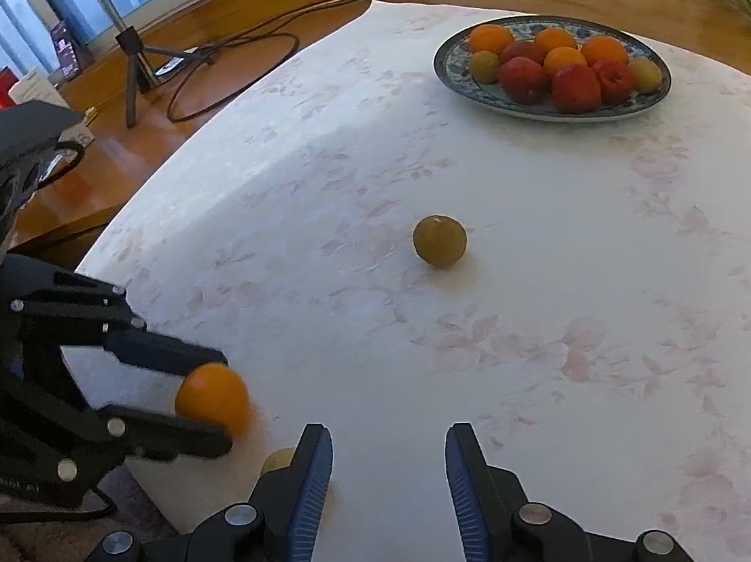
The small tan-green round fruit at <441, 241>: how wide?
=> 24 mm
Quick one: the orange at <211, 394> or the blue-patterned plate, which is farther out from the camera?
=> the blue-patterned plate
